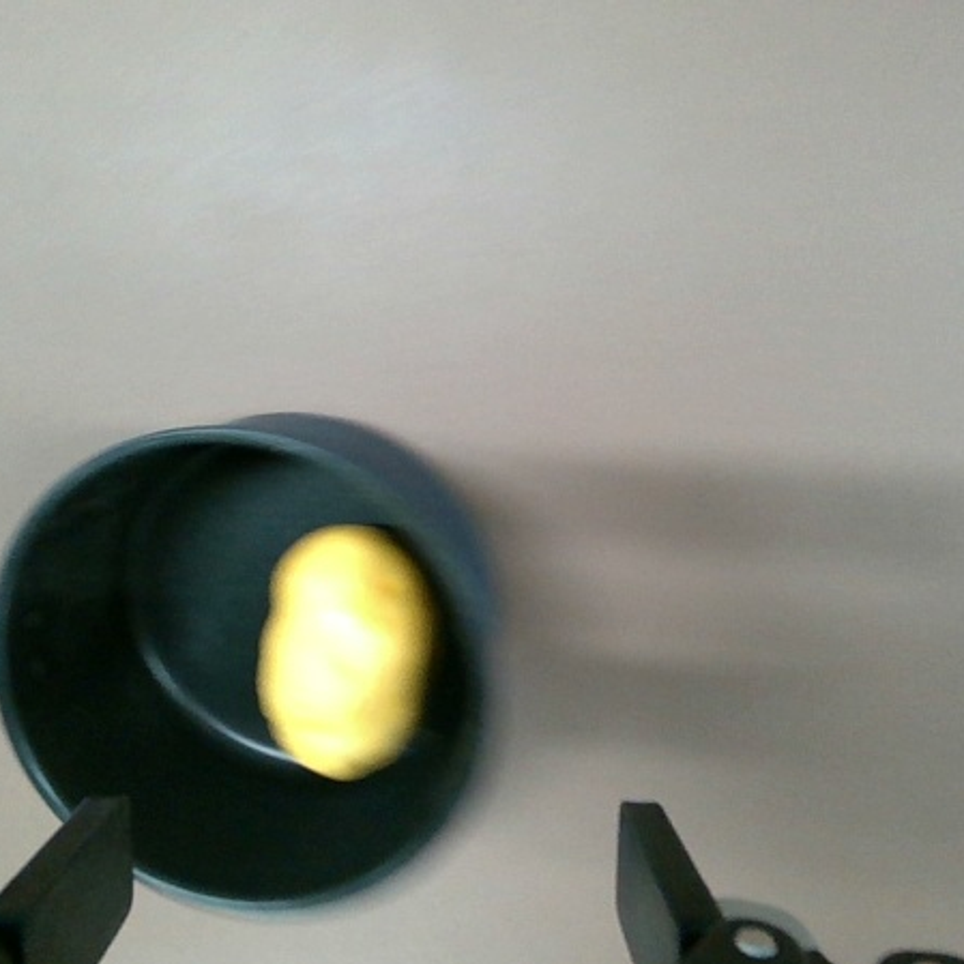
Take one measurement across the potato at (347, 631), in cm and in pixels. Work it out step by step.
Actual size ≈ 8.9 cm
Endpoints: (324, 775), (365, 527)
Size in pixels = √((365 − 324)² + (775 − 527)²) = 251 px
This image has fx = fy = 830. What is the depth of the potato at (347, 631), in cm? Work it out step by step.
Depth = focal length × actual size ÷ size in pixels = 830 × 8.9 ÷ 251 = 29.4 cm
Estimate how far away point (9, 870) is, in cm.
40.3
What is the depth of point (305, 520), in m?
0.329
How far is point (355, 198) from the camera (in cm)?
30.6
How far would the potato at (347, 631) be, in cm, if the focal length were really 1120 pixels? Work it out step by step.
Depth = focal length × actual size ÷ size in pixels = 1120 × 8.9 ÷ 251 = 39.7 cm
